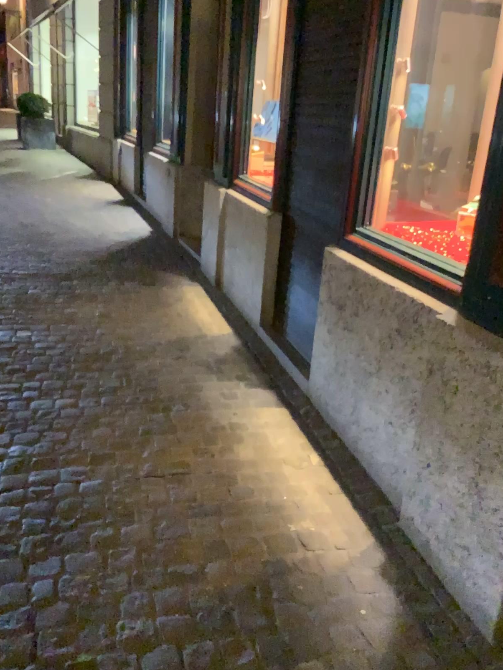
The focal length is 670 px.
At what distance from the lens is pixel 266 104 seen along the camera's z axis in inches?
174

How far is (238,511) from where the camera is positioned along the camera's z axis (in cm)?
234

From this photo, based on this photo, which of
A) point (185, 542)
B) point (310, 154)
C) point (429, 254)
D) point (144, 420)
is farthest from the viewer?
point (310, 154)

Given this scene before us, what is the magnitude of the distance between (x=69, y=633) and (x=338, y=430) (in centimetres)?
149

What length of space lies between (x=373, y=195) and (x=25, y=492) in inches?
73.1

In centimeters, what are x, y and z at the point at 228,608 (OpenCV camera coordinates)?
(-6, 78, 188)

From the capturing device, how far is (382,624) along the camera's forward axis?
6.11 feet

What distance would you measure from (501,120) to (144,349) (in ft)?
7.80

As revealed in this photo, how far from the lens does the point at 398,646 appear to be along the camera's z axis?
5.87 feet

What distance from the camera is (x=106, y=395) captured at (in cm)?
314

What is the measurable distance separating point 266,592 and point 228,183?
3.45 metres

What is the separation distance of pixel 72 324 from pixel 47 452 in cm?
155

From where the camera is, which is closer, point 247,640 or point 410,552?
point 247,640

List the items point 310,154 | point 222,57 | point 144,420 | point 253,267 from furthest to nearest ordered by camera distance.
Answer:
1. point 222,57
2. point 253,267
3. point 310,154
4. point 144,420

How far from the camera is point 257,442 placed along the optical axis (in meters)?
2.82

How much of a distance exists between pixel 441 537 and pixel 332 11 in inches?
91.7

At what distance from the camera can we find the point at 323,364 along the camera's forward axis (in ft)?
10.2

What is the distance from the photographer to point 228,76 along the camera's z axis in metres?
4.72

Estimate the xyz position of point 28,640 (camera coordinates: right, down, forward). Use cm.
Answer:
(-59, 80, 172)

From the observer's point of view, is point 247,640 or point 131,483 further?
point 131,483

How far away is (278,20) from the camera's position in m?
3.80

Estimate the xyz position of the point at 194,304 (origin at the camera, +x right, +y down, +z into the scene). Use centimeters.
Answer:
(-39, -21, 459)

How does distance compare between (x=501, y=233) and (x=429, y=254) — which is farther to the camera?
(x=429, y=254)
